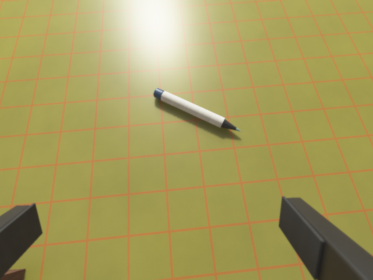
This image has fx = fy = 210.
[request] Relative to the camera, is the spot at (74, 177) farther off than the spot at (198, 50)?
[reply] No.
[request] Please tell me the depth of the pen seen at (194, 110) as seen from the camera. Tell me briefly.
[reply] The pen seen at (194, 110) sits about 18.7 cm away.
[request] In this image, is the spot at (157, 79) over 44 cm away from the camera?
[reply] No.
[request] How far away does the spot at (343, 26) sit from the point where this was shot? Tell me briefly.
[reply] Depth: 23.9 cm.
